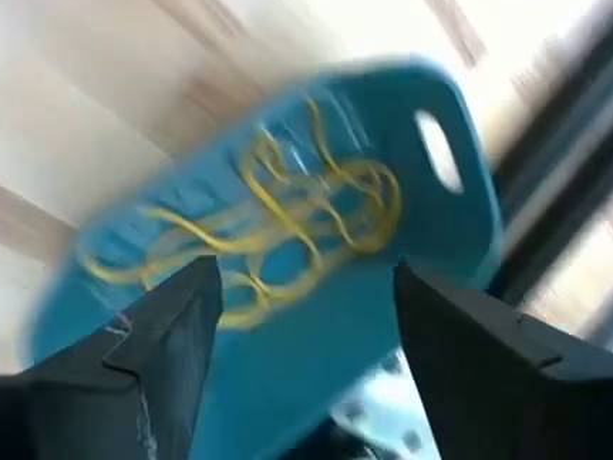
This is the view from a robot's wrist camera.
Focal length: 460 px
Question: wrist cam says up or down from the gripper's centerline for the blue basket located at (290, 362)?
Answer: down

